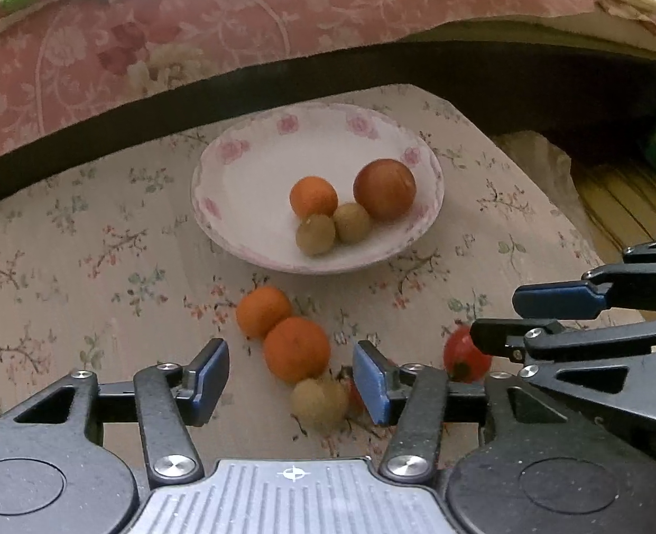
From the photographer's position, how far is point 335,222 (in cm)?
25.8

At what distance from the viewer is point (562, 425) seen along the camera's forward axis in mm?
69

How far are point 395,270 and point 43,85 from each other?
35.0 cm

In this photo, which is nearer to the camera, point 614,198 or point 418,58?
point 418,58

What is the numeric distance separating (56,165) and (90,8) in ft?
0.53

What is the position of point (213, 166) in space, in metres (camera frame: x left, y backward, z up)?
(0.088, -0.292, 0.078)

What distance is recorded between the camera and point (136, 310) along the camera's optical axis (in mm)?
242

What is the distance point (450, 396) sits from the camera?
0.10 metres

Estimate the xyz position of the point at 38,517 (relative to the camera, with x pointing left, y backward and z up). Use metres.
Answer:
(0.043, -0.039, -0.039)

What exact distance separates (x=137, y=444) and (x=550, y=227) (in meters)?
0.33

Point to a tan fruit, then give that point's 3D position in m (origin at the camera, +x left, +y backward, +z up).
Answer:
(320, 400), at (0.003, -0.190, -0.067)

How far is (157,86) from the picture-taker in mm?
312

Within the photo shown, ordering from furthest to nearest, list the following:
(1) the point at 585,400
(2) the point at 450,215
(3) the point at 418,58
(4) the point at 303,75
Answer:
(3) the point at 418,58 → (4) the point at 303,75 → (2) the point at 450,215 → (1) the point at 585,400

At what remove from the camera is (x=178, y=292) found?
252 millimetres

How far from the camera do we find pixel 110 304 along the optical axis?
24.3 cm

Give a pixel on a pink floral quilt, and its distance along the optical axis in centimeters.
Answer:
(189,17), 29.0 centimeters

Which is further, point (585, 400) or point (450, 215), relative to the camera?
point (450, 215)

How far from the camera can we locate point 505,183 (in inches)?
12.55

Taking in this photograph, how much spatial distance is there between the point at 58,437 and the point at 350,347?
0.18 metres
